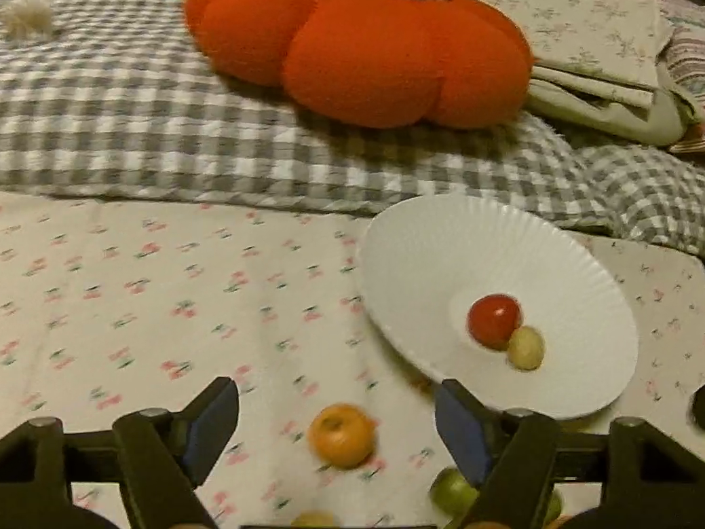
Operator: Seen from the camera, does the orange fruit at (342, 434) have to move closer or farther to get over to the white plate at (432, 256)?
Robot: farther
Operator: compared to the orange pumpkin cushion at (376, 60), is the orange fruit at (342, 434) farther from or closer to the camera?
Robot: closer
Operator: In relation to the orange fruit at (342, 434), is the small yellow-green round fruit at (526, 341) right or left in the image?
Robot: right
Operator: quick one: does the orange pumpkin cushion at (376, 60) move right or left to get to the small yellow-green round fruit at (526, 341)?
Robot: right
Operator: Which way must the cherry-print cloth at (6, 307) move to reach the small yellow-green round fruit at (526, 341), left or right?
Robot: right
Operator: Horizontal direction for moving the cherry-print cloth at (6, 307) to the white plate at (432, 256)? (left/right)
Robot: right
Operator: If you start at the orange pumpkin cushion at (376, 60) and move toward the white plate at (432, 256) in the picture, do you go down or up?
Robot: down
